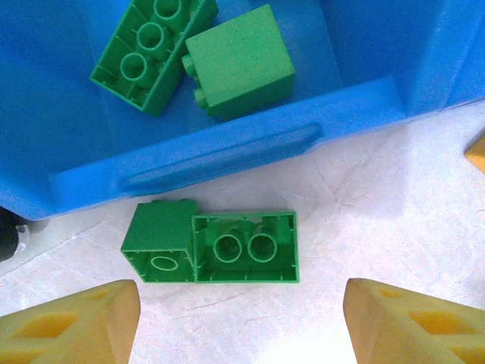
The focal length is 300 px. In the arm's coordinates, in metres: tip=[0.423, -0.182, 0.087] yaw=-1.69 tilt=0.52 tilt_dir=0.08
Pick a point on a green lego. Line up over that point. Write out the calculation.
Green lego: pixel (238, 61)
Going straight down, the gripper lands at: (250, 263)
Gap right in the picture ≈ -0.003 m
Gap up in the picture ≈ 0.086 m
Picture right, in the arm's axes = (cos(yaw), sin(yaw)) = (cos(-1.69), sin(-1.69)) = (-0.119, -0.993)
Picture up, in the arm's axes = (-sin(yaw), cos(yaw)) = (0.993, -0.119)
Move = gap right × picture right + gap up × picture up = -0.003 × (-0.119, -0.993) + 0.086 × (0.993, -0.119) = (0.086, -0.007) m
Goal = tip + move = (0.423, -0.182) + (0.086, -0.007) = (0.509, -0.189) m
Length of the move = √(0.086² + (-0.007)²) = 0.086 m
Lined up before moving (within 0.02 m)? 0.086 ≥ 0.02, so no
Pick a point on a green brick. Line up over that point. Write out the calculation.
Green brick: pixel (157, 246)
Going straight down, the gripper lands at: (250, 263)
Gap right in the picture ≈ -0.040 m
Gap up in the picture ≈ 0.009 m
Picture right, in the arm's axes = (cos(yaw), sin(yaw)) = (cos(-1.69), sin(-1.69)) = (-0.119, -0.993)
Picture up, in the arm's axes = (-sin(yaw), cos(yaw)) = (0.993, -0.119)
Move = gap right × picture right + gap up × picture up = -0.040 × (-0.119, -0.993) + 0.009 × (0.993, -0.119) = (0.014, 0.039) m
Goal = tip + move = (0.423, -0.182) + (0.014, 0.039) = (0.437, -0.143) m
Length of the move = √(0.014² + 0.039²) = 0.041 m
Lined up before moving (within 0.02 m)? 0.041 ≥ 0.02, so no
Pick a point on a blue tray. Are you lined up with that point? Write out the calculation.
Blue tray: pixel (377, 62)
Going straight down, the gripper lands at: (250, 263)
Gap right in the picture ≈ 0.047 m
Gap up in the picture ≈ 0.077 m
Picture right, in the arm's axes = (cos(yaw), sin(yaw)) = (cos(-1.69), sin(-1.69)) = (-0.119, -0.993)
Picture up, in the arm's axes = (-sin(yaw), cos(yaw)) = (0.993, -0.119)
Move = gap right × picture right + gap up × picture up = 0.047 × (-0.119, -0.993) + 0.077 × (0.993, -0.119) = (0.071, -0.056) m
Goal = tip + move = (0.423, -0.182) + (0.071, -0.056) = (0.494, -0.238) m
Length of the move = √(0.071² + (-0.056)²) = 0.090 m
Lined up (within 0.02 m)? 0.090 ≥ 0.02, so no
